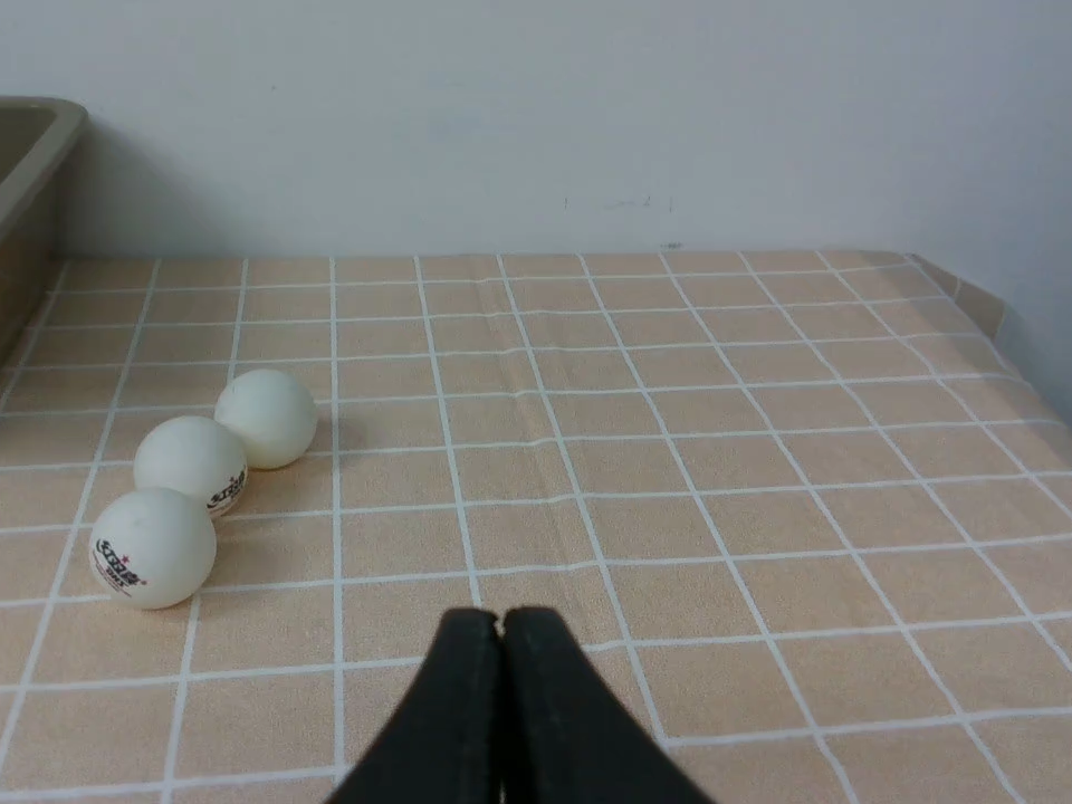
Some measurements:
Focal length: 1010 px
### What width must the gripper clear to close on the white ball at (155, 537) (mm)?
The breadth of the white ball at (155, 537) is about 39 mm.

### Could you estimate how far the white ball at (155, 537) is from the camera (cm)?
The white ball at (155, 537) lies at roughly 33 cm from the camera.

